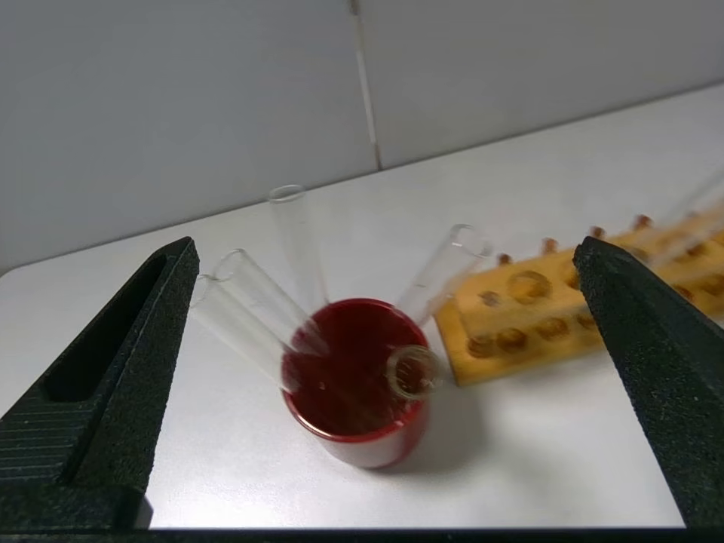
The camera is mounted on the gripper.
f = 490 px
Question: quick q: the red cup at pixel column 354, row 422 under 17 inches from the cam? Write 1 for yes and 0 for no.
Answer: 1

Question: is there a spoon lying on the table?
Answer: no, there's no spoon

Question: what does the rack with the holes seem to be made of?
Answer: it looks like it's made of wood.

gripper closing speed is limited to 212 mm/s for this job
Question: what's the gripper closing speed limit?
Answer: 212 mm/s

Question: whats closer to the camera the rack at pixel column 565, row 302 or point column 504, row 213
Answer: The rack at pixel column 565, row 302.

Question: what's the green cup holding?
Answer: the cup is red, not green, and it's holding clear glass tubes

